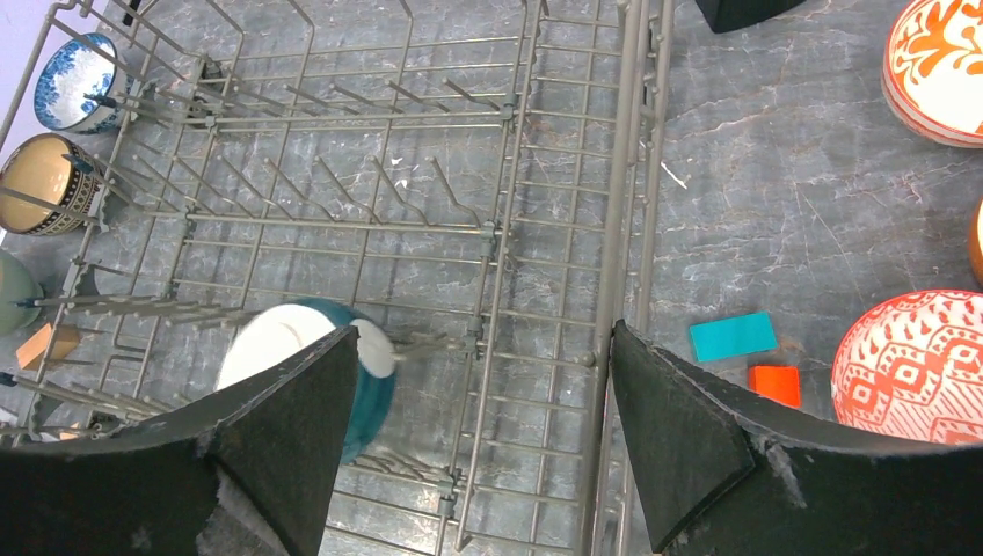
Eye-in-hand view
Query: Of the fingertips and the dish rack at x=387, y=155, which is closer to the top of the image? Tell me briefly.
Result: The dish rack at x=387, y=155 is closer to the top edge than the fingertips.
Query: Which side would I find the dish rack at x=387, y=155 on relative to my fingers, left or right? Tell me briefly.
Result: Measured against the claw, the dish rack at x=387, y=155 lies left.
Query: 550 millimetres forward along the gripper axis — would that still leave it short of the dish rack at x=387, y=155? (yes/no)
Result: No
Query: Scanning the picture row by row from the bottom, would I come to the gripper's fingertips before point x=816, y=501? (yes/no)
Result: No.
